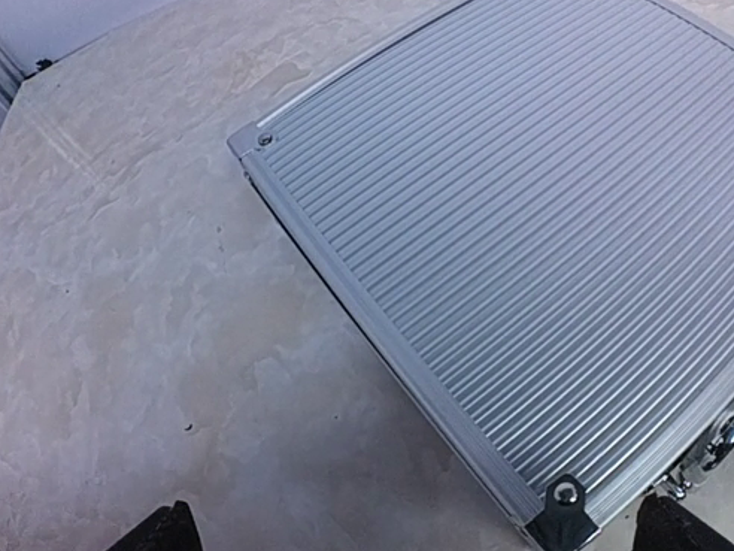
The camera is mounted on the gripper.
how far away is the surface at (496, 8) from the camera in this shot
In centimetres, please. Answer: 21.9
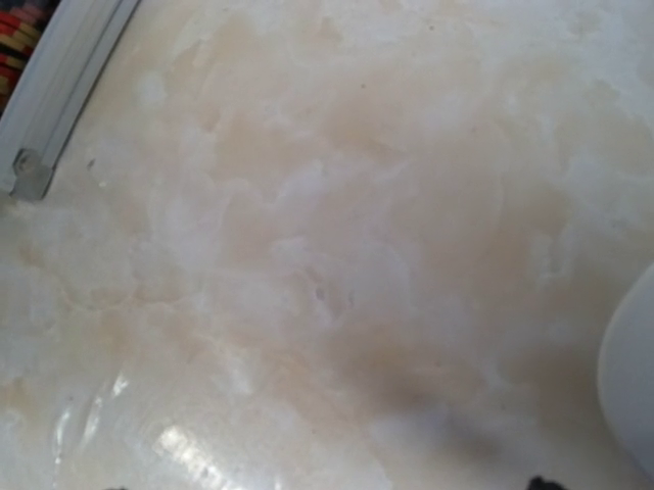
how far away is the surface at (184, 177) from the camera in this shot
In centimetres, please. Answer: 18.1
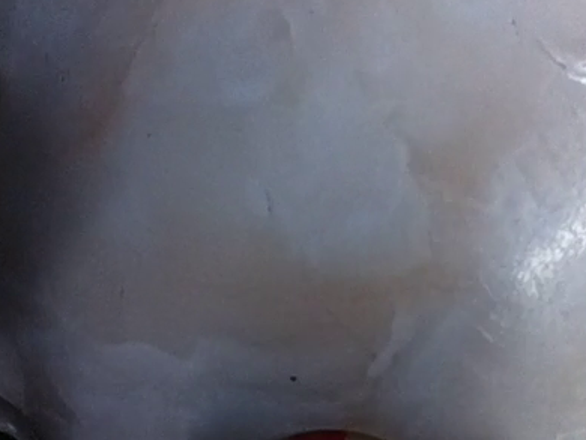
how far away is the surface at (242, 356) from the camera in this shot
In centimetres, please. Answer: 8.9
